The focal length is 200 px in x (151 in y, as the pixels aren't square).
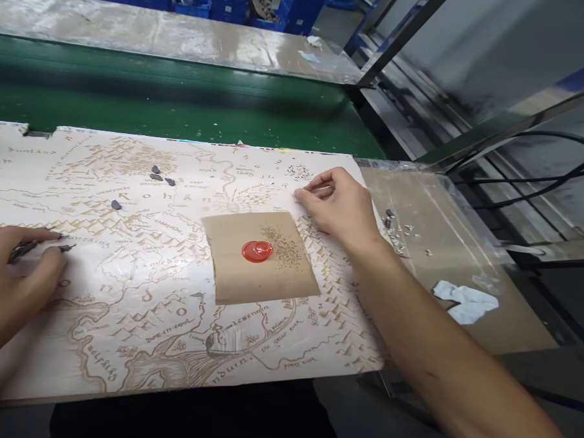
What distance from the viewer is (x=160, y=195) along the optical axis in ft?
0.840

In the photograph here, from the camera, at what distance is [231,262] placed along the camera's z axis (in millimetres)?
260

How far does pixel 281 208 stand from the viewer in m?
0.339

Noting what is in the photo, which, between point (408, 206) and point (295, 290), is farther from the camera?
point (408, 206)

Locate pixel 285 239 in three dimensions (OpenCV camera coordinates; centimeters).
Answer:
(-1.3, 4.0, 30.9)

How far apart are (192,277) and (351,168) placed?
1.308 feet

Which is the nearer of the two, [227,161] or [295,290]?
[295,290]

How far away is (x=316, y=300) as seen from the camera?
0.295 m

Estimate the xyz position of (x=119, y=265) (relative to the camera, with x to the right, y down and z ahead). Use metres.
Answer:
(-0.205, 0.077, 0.196)

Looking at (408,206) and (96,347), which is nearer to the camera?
(96,347)

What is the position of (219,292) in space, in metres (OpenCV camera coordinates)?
(-0.087, 0.120, 0.236)

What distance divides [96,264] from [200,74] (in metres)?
0.605

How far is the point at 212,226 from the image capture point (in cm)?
27.1

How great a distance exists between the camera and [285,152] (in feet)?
1.326

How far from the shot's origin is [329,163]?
0.438 m

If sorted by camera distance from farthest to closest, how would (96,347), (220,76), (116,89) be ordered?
1. (220,76)
2. (116,89)
3. (96,347)

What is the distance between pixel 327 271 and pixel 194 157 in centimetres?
31.7

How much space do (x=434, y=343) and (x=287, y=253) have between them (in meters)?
0.168

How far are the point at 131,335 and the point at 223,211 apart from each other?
22.4cm

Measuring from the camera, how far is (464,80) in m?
0.659

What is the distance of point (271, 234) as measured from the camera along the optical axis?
0.302 metres

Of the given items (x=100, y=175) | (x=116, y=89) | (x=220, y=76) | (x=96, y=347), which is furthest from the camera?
(x=220, y=76)

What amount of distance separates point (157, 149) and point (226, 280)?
0.298 m
